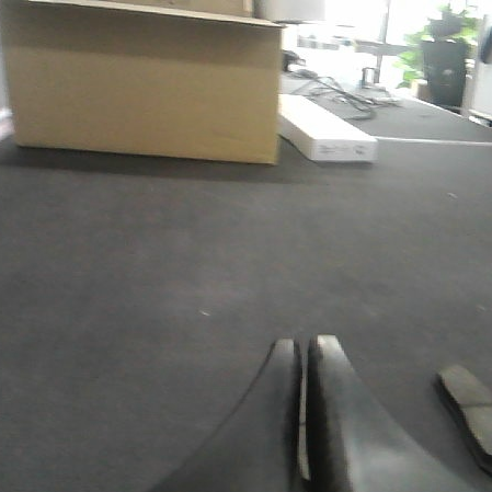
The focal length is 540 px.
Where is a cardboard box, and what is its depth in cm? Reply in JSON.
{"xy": [106, 76], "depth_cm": 91.4}
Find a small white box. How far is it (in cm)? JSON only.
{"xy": [321, 136], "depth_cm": 108.0}
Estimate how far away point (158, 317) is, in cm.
48.3
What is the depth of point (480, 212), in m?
0.868
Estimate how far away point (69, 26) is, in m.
0.875
